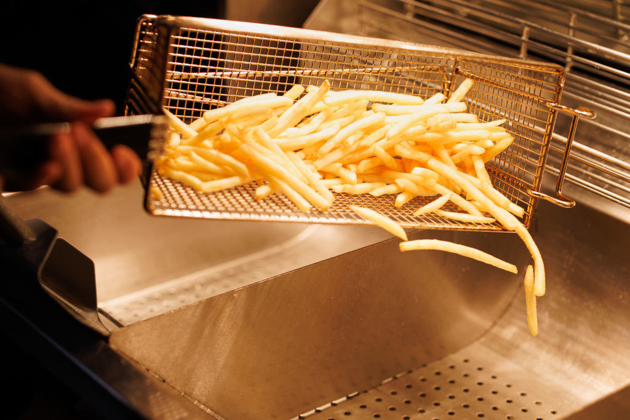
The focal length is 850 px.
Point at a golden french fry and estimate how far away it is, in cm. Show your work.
Position in the image: (458, 251)
Edges: (400, 243), (516, 267)
Size in the image = sqrt((516 - 400)^2 + (267 - 243)^2) = 118 px
True size ≈ 8.5 cm
Depth = focal length * true size / size in the image = 850 * 8.5 / 118 = 61.2 cm
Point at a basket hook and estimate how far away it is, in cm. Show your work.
Position in the image: (563, 166)
Edges: (554, 203), (574, 108)
Size in the image = sqrt((574 - 554)^2 + (203 - 108)^2) = 97 px
True size ≈ 7.3 cm
Depth = focal length * true size / size in the image = 850 * 7.3 / 97 = 64.0 cm
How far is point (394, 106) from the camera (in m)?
0.66
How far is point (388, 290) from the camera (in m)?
0.70
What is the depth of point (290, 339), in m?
0.65
